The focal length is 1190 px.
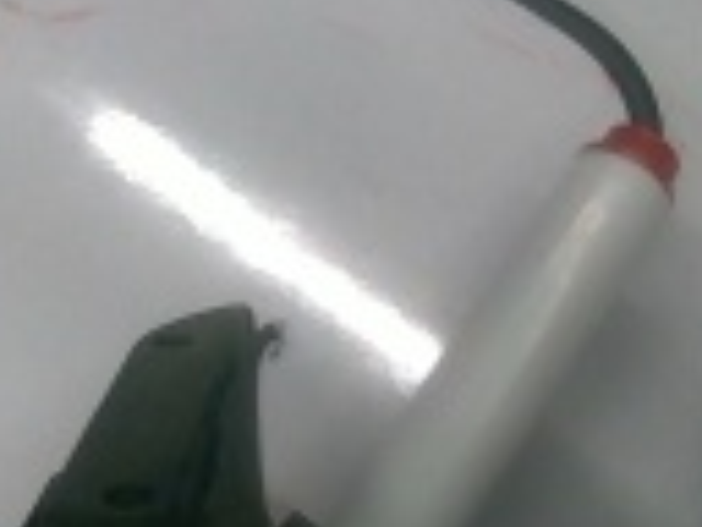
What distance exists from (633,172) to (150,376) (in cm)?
6.4

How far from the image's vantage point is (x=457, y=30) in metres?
0.14

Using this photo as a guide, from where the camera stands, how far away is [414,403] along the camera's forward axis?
0.12 metres

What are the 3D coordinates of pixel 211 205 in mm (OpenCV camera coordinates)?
(-15, -6, 127)

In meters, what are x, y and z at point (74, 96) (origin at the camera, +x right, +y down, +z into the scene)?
(-0.030, -0.018, 0.133)

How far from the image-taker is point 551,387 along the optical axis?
0.12m

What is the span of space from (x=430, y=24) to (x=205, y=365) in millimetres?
64

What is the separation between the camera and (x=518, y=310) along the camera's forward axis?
121 millimetres

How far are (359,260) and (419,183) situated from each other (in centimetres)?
1.2

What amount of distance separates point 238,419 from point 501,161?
0.175 feet

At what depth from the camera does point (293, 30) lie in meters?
0.14

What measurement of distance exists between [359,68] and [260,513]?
58 mm

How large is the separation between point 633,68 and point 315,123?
0.04m

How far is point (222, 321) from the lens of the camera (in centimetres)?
9.8

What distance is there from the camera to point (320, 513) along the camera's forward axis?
0.363ft

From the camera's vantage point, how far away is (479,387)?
0.383 feet

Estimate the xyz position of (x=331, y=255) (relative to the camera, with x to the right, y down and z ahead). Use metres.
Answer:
(-0.002, -0.001, 0.124)

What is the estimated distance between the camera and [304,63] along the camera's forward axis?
0.14 metres
